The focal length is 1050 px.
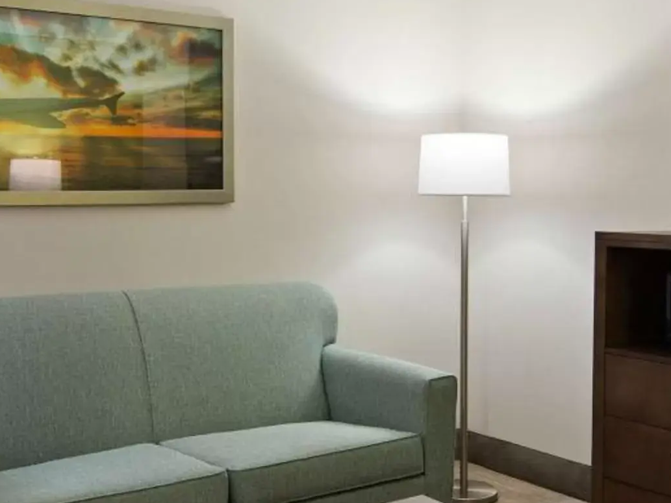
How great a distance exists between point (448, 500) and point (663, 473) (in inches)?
32.3

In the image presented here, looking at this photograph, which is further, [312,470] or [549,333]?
[549,333]

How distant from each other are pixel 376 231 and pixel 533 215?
2.15 ft

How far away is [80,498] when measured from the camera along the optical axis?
2695 mm

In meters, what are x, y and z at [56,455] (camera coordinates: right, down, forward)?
(-0.88, 0.64, 3.23)

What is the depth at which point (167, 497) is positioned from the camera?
2.84 metres

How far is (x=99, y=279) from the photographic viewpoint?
3.70 metres

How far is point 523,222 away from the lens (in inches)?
174

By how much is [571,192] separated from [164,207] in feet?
5.26

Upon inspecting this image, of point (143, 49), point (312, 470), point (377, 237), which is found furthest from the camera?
point (377, 237)

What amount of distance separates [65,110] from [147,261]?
0.61 m

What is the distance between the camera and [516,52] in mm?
4451

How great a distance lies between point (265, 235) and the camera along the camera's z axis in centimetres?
413

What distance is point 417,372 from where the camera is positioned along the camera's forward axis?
3500 mm

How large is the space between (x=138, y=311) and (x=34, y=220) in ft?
1.54

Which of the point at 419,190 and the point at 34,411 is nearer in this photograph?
the point at 34,411

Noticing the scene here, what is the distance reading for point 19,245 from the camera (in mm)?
3530

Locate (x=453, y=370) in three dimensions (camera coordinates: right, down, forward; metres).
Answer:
(0.53, 0.54, 4.70)

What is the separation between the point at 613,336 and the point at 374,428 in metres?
0.87

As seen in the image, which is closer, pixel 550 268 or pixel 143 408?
pixel 143 408

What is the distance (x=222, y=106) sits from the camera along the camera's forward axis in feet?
13.0

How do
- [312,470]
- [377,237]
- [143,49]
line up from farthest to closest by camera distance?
[377,237], [143,49], [312,470]

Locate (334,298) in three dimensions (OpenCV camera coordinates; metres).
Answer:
(0.00, 0.20, 4.32)
